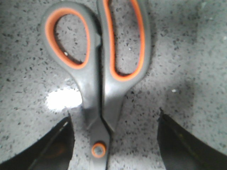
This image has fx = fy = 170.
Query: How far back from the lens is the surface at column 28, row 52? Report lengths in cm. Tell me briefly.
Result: 14.0 centimetres from the camera.
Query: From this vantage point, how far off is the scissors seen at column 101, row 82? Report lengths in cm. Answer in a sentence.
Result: I'd say 13.3 centimetres.
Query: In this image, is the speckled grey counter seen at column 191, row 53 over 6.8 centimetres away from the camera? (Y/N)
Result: Y
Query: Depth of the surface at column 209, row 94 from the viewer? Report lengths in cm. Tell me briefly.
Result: Somewhere near 13.2 centimetres.
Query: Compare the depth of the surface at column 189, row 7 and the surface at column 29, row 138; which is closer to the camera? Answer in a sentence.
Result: That would be the surface at column 189, row 7.
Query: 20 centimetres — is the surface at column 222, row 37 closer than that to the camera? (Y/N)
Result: Y
